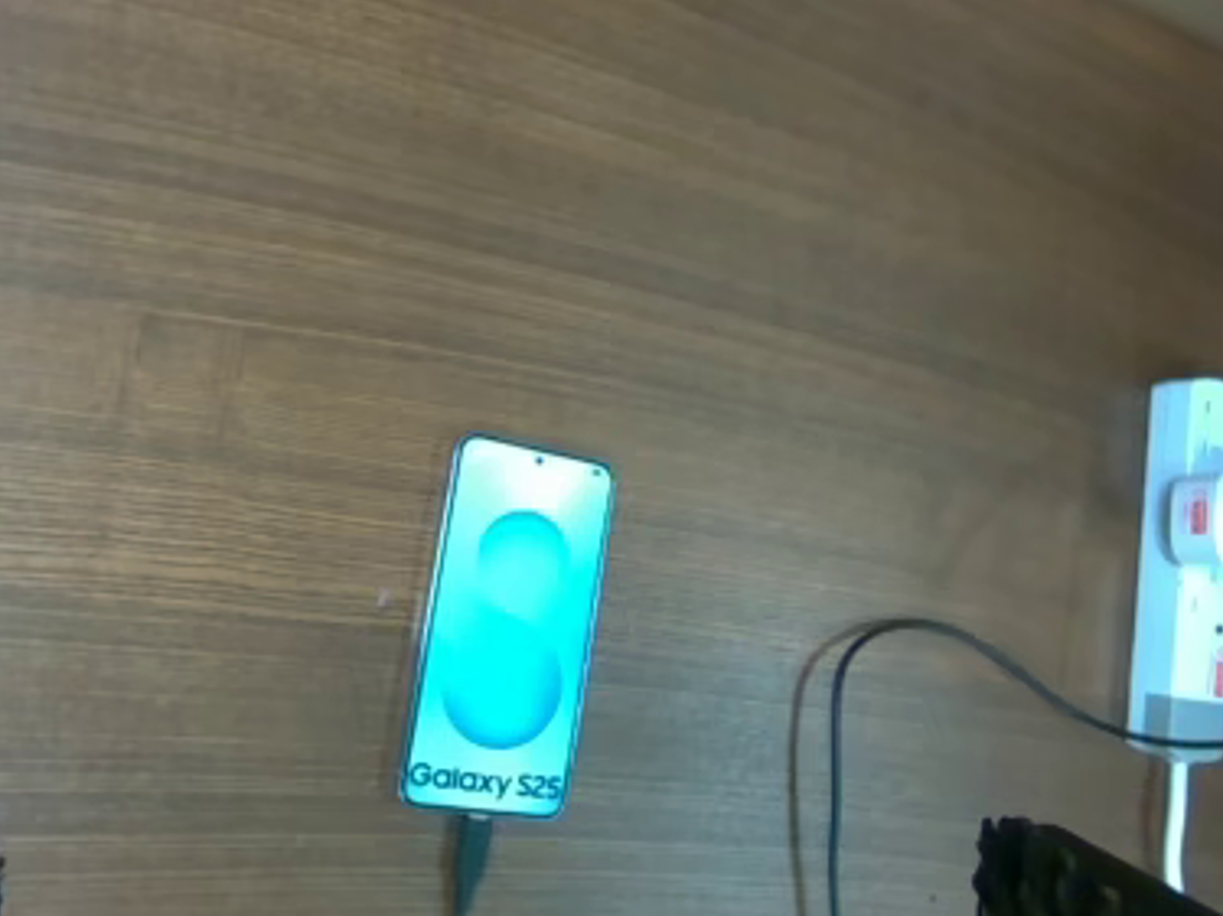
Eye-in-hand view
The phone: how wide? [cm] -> 7 cm
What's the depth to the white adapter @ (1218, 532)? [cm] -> 53 cm
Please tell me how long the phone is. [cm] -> 15 cm
